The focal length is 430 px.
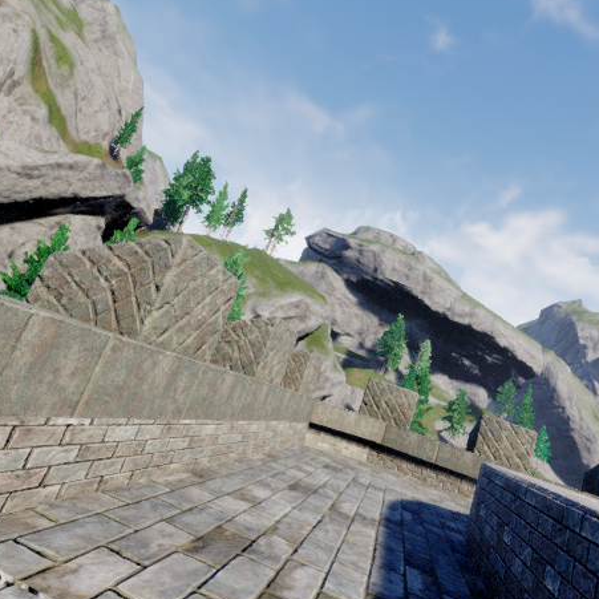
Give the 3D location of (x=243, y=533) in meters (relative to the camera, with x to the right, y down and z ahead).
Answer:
(-0.41, 1.76, 3.30)

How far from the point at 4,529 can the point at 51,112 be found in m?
67.5

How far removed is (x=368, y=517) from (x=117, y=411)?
136 inches

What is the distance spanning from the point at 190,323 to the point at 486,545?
364 cm

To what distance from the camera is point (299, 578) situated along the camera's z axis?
9.22 feet

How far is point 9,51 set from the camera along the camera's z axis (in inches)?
2073

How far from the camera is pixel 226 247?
52055mm

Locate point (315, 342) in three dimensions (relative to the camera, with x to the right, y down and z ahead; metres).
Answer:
(2.63, 6.30, 63.92)

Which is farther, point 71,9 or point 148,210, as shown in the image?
point 71,9

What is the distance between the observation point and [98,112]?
67.8m

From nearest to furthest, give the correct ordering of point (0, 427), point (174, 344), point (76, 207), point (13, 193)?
point (0, 427)
point (174, 344)
point (13, 193)
point (76, 207)

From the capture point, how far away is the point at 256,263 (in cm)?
5373

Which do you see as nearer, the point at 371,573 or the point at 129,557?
the point at 129,557

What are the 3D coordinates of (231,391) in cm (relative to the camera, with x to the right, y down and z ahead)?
(-74, 102, 489)

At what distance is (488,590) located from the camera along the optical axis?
3.73 m

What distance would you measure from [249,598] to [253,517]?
1330 mm

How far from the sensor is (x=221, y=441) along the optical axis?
5.06 metres

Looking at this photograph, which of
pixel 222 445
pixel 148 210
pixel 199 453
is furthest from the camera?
pixel 148 210

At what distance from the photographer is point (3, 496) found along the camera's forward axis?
7.90ft

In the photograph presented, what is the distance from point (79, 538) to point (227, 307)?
8.95ft

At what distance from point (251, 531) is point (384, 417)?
27.1ft

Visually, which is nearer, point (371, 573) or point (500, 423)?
point (371, 573)

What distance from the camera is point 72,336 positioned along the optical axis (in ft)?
8.20
